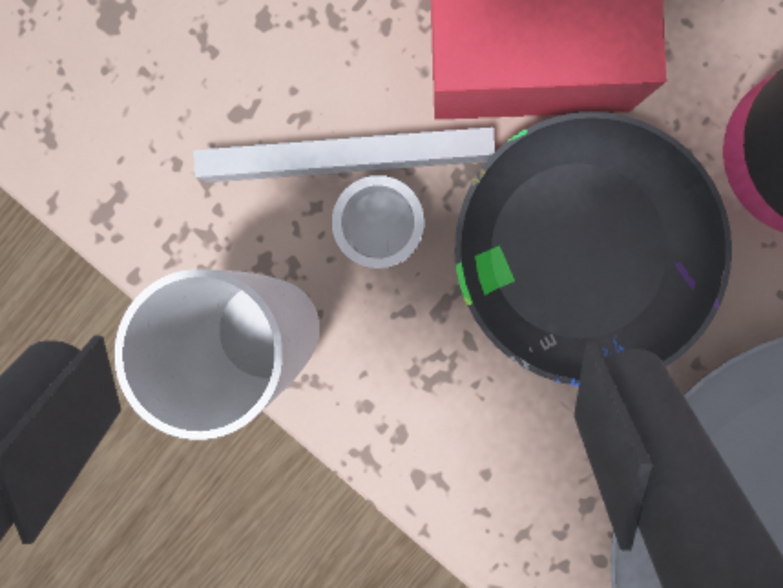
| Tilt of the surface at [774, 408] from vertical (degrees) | 90 |
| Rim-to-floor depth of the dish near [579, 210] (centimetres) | 1.9 |
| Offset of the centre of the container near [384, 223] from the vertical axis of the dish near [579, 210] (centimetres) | 7.4 |
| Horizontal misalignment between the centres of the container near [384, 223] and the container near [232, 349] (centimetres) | 5.8 |
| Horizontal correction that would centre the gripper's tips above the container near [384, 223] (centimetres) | 3.4 |
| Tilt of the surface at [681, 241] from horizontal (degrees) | 42 |
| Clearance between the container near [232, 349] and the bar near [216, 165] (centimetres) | 3.7 |
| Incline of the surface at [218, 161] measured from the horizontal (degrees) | 0 |
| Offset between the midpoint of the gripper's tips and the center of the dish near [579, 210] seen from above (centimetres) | 7.2 |
